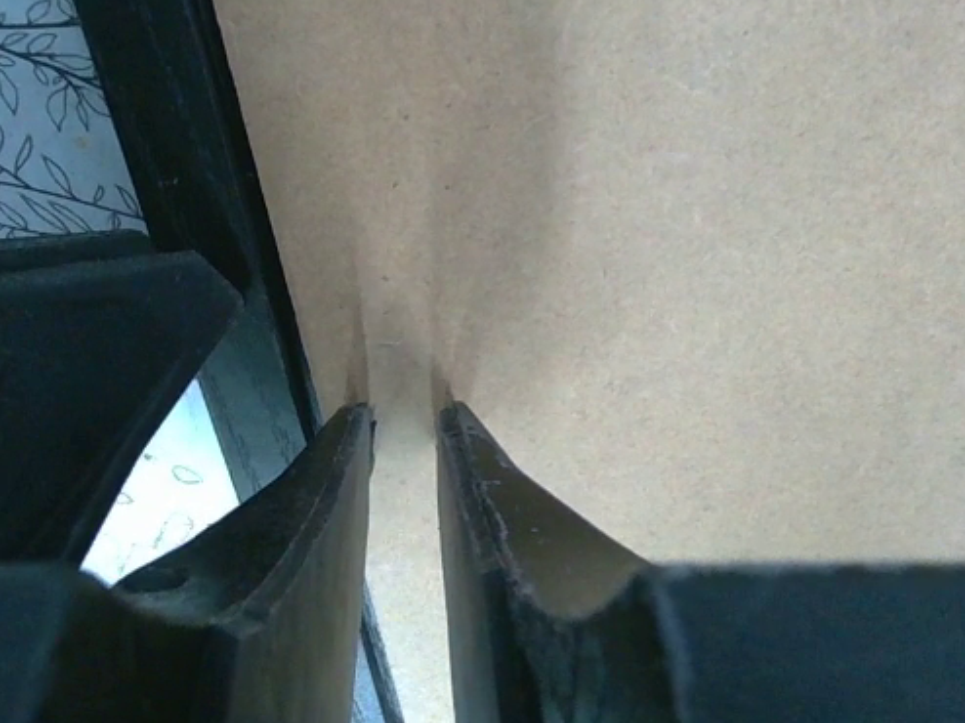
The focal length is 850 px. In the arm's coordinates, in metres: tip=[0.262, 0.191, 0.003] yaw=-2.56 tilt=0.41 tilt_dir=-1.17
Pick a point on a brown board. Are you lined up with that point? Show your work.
Brown board: at (743, 133)
Going straight down, the gripper lands at: (401, 412)
Offset right in the image ~ 0.054 m
Offset up in the image ~ 0.049 m
Image right, in the arm's axes = (cos(yaw), sin(yaw)) = (cos(-2.56), sin(-2.56)) = (-0.836, -0.549)
Image up, in the arm's axes = (-sin(yaw), cos(yaw)) = (0.549, -0.836)
Move = offset right * image right + offset up * image up = 0.054 * (-0.836, -0.549) + 0.049 * (0.549, -0.836) = (-0.018, -0.071) m
Target = tip + move = (0.262, 0.191) + (-0.018, -0.071) = (0.244, 0.120) m
Length of the move = sqrt((-0.018)**2 + (-0.071)**2) = 0.073 m
Lined up (within 0.02 m)? 0.073 >= 0.02, so no
